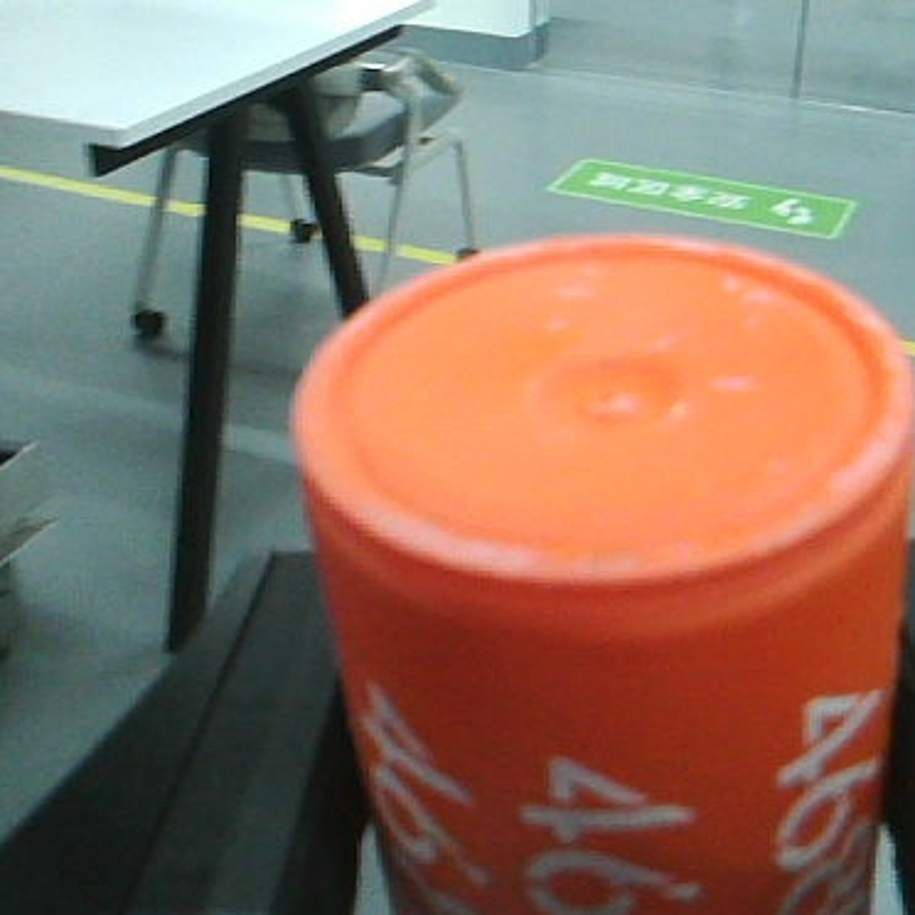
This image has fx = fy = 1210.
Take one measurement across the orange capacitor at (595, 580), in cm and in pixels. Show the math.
Real size ≈ 3.9 cm
Endpoints: (323, 580), (906, 580)
Size in pixels = 906 − 323 = 583 px
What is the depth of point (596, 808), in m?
0.08
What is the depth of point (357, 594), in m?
0.08
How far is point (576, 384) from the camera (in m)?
0.09
